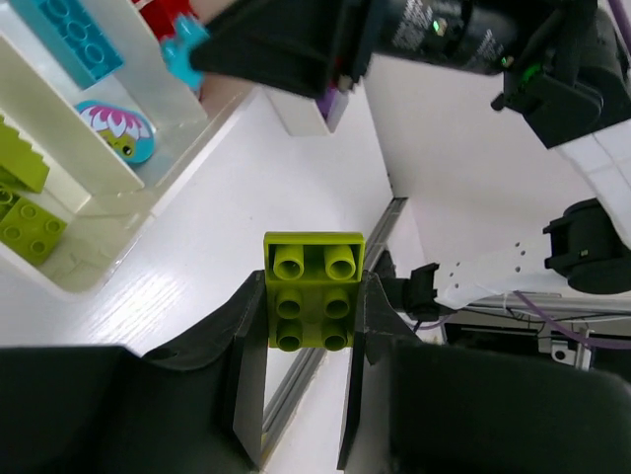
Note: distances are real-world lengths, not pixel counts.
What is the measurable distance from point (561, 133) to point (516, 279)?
276 millimetres

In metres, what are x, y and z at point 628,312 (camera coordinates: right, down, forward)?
(0.675, 0.155, 0.826)

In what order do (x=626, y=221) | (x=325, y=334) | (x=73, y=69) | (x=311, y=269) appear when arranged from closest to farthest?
(x=325, y=334), (x=311, y=269), (x=73, y=69), (x=626, y=221)

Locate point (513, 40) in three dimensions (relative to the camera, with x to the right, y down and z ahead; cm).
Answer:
(12.5, -12.6, 24.2)

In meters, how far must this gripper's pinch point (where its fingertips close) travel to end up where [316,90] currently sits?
0.14

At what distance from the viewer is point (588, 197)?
2.426ft

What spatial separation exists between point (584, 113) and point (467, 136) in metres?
0.55

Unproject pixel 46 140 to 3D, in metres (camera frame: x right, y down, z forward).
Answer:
(-0.178, -0.066, 0.254)

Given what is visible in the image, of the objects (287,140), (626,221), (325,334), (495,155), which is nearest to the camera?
(325,334)

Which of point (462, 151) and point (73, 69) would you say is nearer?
point (73, 69)

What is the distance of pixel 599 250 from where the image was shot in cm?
40.1

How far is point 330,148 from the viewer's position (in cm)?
61.5

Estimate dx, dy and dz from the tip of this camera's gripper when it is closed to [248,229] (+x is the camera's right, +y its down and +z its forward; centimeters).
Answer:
(-7.0, -2.9, 29.5)

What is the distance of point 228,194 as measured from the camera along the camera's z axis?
41.9cm

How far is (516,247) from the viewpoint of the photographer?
19.88 inches

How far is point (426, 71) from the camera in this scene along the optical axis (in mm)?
725

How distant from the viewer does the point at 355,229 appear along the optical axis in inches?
26.61

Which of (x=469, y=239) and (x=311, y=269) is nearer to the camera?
(x=311, y=269)

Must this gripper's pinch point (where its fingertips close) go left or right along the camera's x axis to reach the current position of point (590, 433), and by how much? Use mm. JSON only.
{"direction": "right", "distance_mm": 30}

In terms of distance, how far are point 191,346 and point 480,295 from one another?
55.3 cm

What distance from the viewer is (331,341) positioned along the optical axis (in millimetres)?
83

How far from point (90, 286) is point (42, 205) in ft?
0.34

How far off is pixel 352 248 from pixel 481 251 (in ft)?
2.83

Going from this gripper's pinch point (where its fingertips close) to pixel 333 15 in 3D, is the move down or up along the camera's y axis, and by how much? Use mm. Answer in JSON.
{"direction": "up", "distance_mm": 140}

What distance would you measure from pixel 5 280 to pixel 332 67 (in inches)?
9.62

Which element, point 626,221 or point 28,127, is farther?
point 626,221

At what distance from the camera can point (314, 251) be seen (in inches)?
5.09
